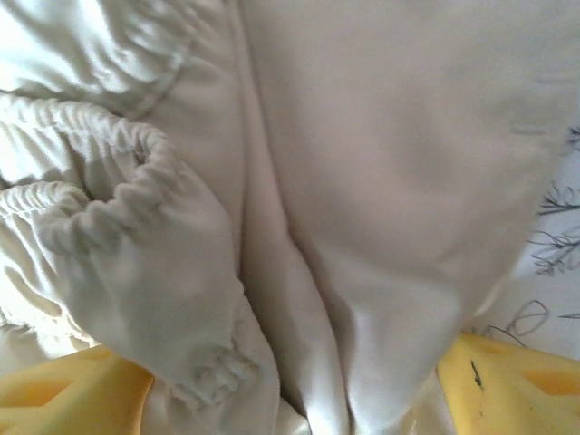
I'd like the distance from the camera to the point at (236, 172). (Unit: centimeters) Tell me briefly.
The estimated depth of the point at (236, 172) from the camera is 8.5 centimeters.
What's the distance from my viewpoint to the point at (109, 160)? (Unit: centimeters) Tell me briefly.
The point at (109, 160) appears at a camera distance of 8.2 centimeters.
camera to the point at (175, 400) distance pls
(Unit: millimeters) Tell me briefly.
The point at (175, 400) is at a depth of 82 millimeters.
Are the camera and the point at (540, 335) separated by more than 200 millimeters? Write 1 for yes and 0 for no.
0
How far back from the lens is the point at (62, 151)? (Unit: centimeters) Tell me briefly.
Relative to the camera, the point at (62, 151) sits at a depth of 8.3 centimeters.
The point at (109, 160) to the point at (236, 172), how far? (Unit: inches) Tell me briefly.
The distance separating the point at (109, 160) and the point at (236, 172) is roughly 1.2 inches.
